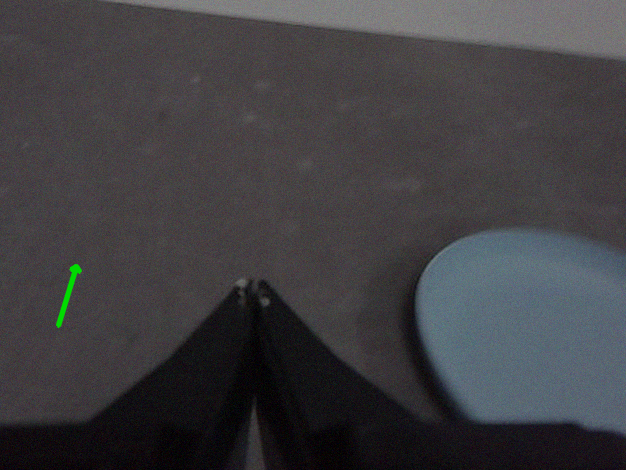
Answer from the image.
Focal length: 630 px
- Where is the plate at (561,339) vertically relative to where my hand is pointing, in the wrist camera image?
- Should be 5.8 in down.
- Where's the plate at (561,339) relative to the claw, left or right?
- Going by the photo, right.
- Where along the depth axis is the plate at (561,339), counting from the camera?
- It's about 14.6 in away.
